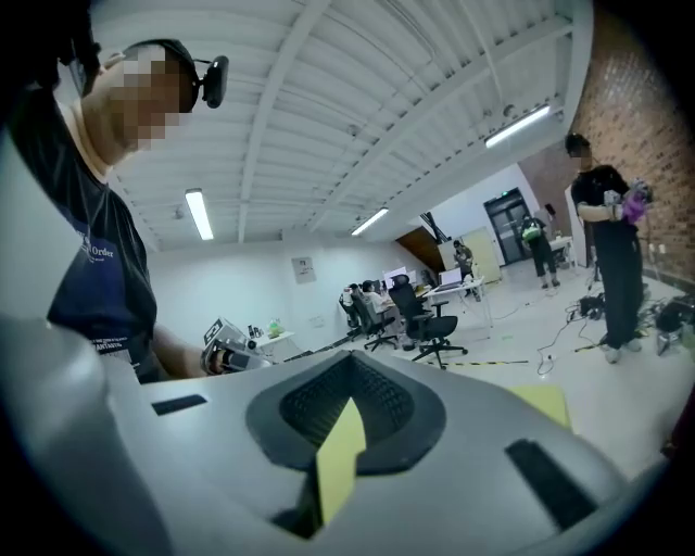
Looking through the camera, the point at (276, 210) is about 2.8 m away.
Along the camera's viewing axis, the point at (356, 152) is 2.0 m out.
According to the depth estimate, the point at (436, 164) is 2.6 m from the camera.
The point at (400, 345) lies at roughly 2.5 m from the camera.
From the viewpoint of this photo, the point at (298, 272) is 3.5 m away.
